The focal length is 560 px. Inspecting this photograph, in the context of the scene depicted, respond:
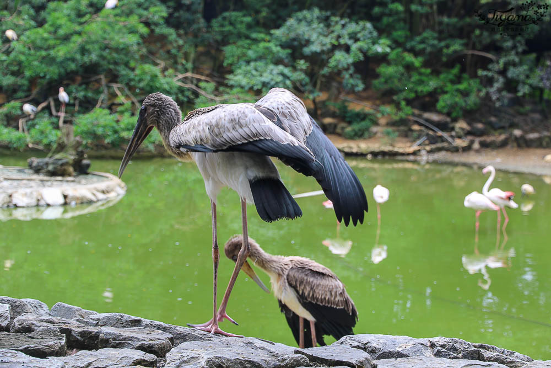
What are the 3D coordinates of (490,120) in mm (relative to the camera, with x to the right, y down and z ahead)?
(5000, -1472, 12945)

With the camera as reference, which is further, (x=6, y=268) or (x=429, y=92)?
(x=429, y=92)

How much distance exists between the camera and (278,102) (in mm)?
2467

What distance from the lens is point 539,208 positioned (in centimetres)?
743

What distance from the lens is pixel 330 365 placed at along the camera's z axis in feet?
7.04

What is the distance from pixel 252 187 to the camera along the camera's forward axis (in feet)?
7.54

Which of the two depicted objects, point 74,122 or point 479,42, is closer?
point 74,122

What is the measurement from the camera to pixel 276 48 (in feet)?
39.7

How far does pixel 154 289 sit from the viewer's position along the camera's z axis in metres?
4.34

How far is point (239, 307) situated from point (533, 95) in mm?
12075

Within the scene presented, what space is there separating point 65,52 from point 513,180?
852cm

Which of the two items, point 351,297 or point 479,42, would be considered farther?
point 479,42

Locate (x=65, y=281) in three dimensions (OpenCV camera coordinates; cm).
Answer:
(-170, 78, 450)

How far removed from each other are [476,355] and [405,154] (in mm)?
9702

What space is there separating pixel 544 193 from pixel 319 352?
7297 mm

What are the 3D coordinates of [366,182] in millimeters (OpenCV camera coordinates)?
(1443, -26, 8867)

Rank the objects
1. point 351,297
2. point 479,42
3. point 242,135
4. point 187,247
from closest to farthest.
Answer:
point 242,135, point 351,297, point 187,247, point 479,42

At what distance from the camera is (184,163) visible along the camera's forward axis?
34.8 feet

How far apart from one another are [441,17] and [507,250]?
9.14 metres

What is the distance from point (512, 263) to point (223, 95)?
724 cm

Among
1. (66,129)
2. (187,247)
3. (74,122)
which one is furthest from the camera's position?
(74,122)

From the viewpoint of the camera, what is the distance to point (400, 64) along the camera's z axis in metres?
12.8

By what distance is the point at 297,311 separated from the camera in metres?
3.31
